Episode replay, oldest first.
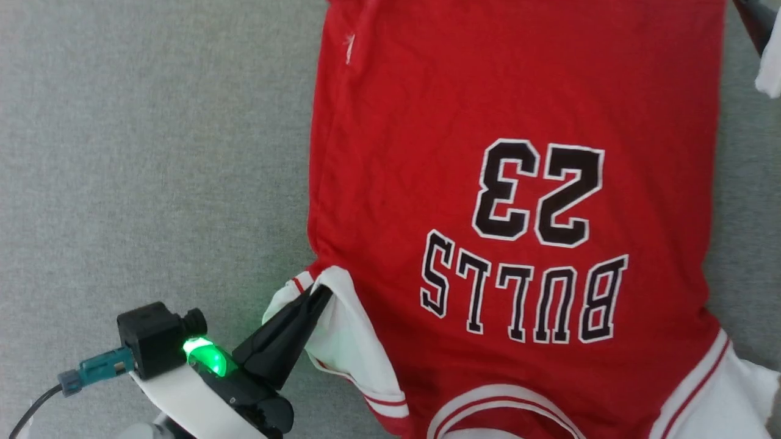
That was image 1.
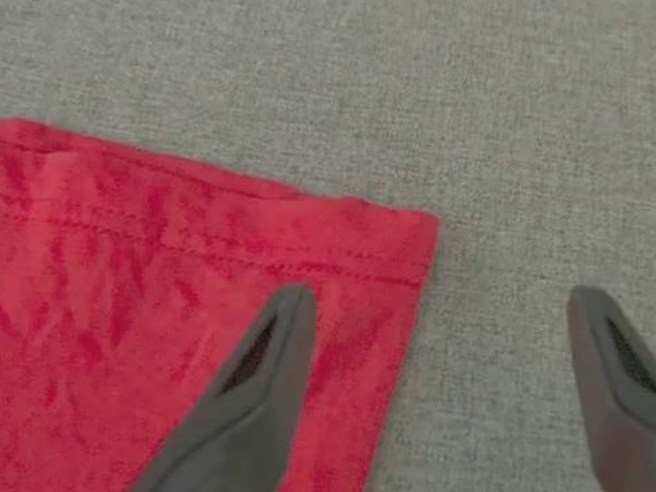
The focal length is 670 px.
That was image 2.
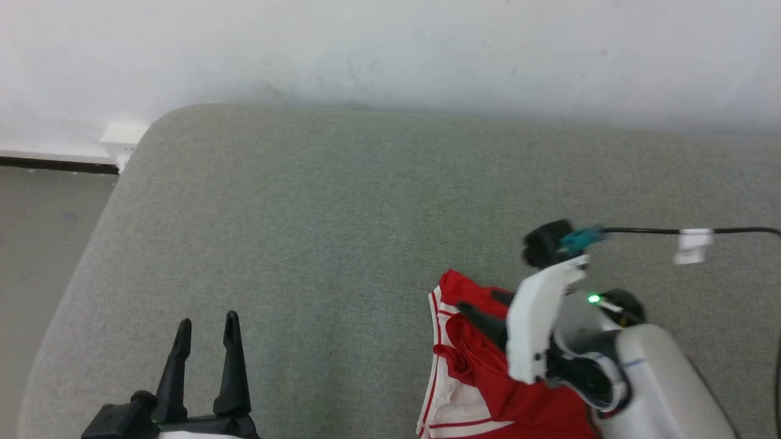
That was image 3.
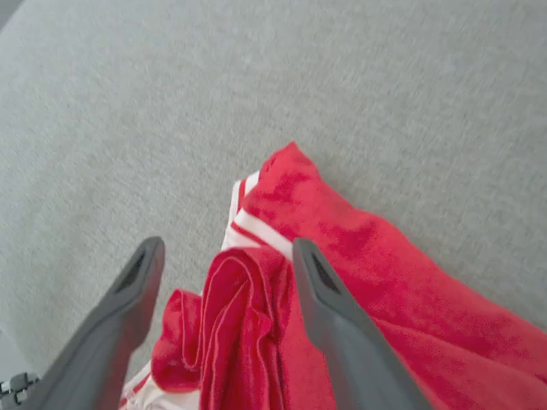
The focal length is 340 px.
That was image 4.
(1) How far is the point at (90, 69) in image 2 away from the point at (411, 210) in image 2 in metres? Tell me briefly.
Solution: Just about 0.098 meters.
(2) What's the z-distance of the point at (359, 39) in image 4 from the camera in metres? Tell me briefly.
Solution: Depth: 0.213 meters.
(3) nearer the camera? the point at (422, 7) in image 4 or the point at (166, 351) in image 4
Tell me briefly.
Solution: The point at (166, 351) in image 4.
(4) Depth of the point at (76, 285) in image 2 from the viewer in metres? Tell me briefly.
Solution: Somewhere near 0.176 meters.
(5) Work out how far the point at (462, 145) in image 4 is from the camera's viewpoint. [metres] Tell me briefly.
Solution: Close to 0.178 meters.
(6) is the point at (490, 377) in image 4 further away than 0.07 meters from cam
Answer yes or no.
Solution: Yes.
